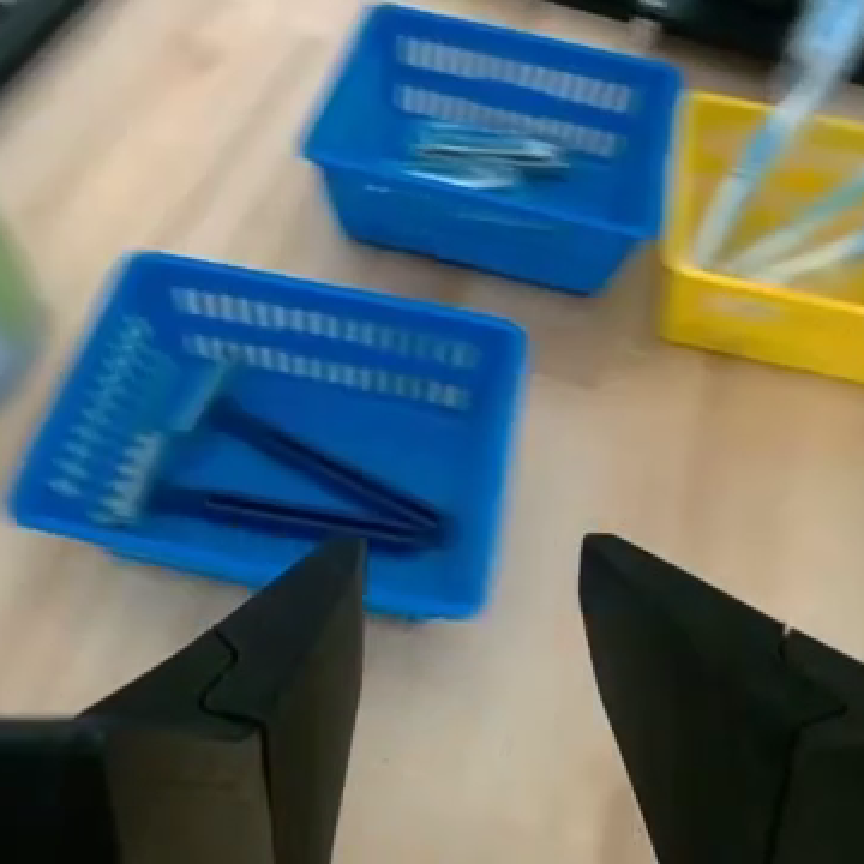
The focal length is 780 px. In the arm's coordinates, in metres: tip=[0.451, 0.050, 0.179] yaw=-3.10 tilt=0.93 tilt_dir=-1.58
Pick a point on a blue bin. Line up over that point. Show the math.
Blue bin: pixel (553, 231)
Going straight down, the gripper lands at: (408, 791)
Offset right in the picture ≈ 0.058 m
Offset up in the picture ≈ 0.205 m
Picture right, in the arm's axes = (cos(yaw), sin(yaw)) = (cos(-3.10), sin(-3.10)) = (-0.999, -0.042)
Picture up, in the arm's axes = (-sin(yaw), cos(yaw)) = (0.042, -0.999)
Move = offset right × picture right + offset up × picture up = 0.058 × (-0.999, -0.042) + 0.205 × (0.042, -0.999) = (-0.049, -0.207) m
New position = tip + move = (0.451, 0.050) + (-0.049, -0.207) = (0.402, -0.157) m
Distance to move = √((-0.049)² + (-0.207)²) = 0.213 m
Lined up to begin with (within 0.02 m)? 0.213 ≥ 0.02, so no
